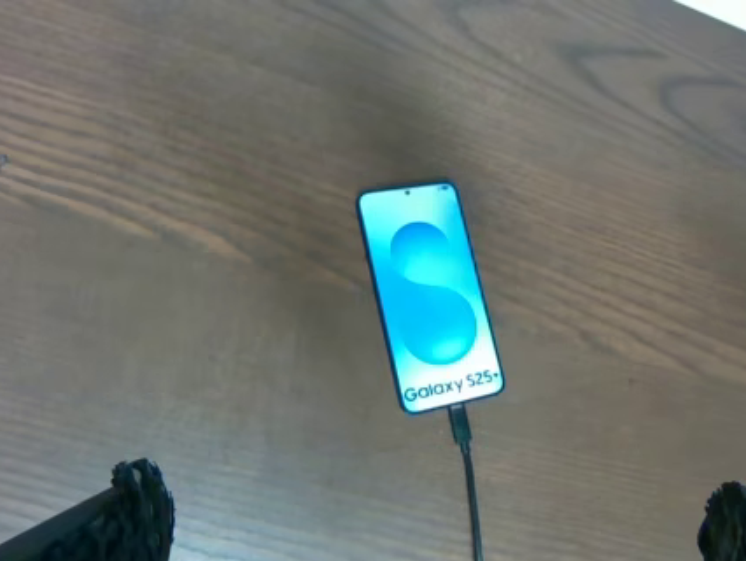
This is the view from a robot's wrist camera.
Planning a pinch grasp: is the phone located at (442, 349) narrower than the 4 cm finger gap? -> Nope.
